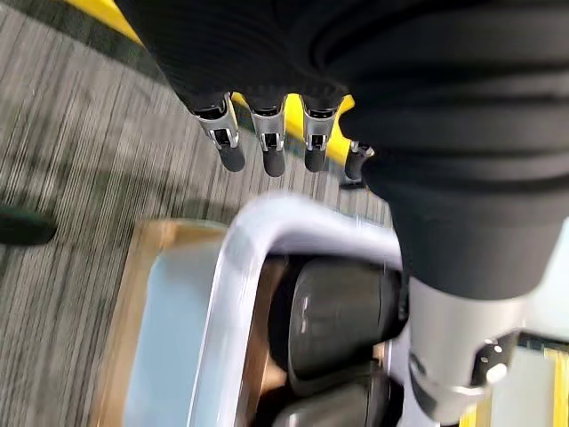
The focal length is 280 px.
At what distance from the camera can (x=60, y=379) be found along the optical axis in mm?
481

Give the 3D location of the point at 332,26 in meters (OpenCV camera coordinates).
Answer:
(0.007, -0.037, 0.050)

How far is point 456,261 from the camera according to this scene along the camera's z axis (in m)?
0.059

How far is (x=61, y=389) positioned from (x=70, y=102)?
0.506 meters

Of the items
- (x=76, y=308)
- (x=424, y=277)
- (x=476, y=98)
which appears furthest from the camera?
(x=76, y=308)

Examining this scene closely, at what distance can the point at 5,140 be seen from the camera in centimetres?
44.5

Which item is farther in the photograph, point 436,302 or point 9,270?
point 9,270

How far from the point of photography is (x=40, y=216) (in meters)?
0.466

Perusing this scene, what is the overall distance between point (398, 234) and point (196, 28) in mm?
67

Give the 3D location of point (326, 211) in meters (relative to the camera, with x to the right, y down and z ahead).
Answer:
(0.027, -0.014, 0.206)

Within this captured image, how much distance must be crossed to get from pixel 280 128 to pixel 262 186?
611mm

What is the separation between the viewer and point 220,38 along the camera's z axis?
64mm

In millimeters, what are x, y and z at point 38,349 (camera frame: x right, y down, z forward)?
(-420, 200, 462)

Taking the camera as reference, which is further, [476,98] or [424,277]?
[424,277]

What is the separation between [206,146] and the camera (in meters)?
0.662

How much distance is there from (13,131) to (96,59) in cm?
19.6

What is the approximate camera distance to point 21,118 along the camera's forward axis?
0.458 m

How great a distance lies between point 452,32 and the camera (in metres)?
0.041

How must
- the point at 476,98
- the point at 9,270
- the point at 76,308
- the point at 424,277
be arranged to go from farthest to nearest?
the point at 76,308 > the point at 9,270 > the point at 424,277 > the point at 476,98

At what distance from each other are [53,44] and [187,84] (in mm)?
624

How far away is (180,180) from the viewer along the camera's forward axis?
622mm

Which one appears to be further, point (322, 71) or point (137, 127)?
point (137, 127)

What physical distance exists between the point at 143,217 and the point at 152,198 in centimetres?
4.3
